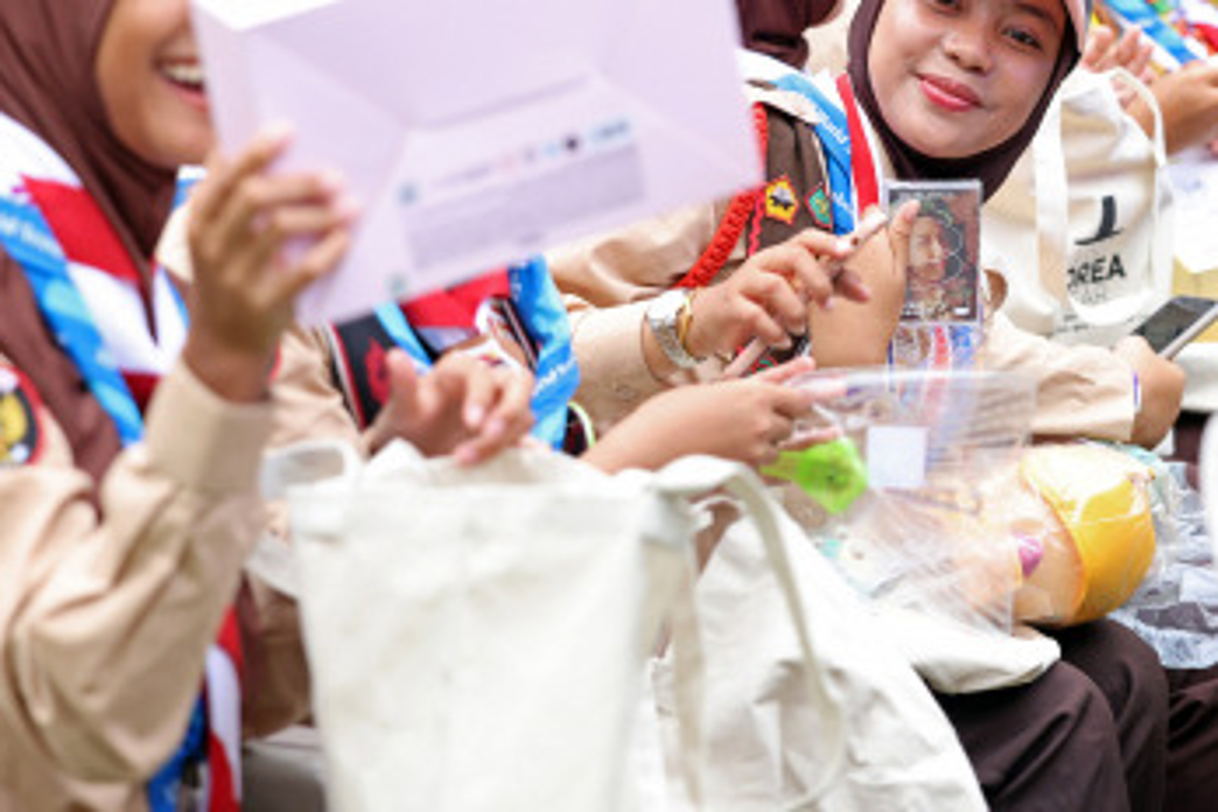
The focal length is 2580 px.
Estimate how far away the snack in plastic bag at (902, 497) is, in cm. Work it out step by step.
Edges: (912, 368), (913, 610)
True size ≈ 26.5 cm
Size in pixels = √((913 - 912)² + (610 - 368)²) = 242 px
Distance = focal length · true size / size in pixels = 2580 · 26.5 / 242 = 282.5 cm
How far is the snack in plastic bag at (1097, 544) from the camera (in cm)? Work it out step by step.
Edges: (1088, 442), (1088, 621)
True size ≈ 21.9 cm
Size in pixels = 621 - 442 = 179 px
Distance = focal length · true size / size in pixels = 2580 · 21.9 / 179 = 315.7 cm
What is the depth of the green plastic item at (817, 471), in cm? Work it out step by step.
Edges: (782, 451), (857, 500)
True size ≈ 9.3 cm
Size in pixels = √((857 - 782)² + (500 - 451)²) = 90 px
Distance = focal length · true size / size in pixels = 2580 · 9.3 / 90 = 266.6 cm
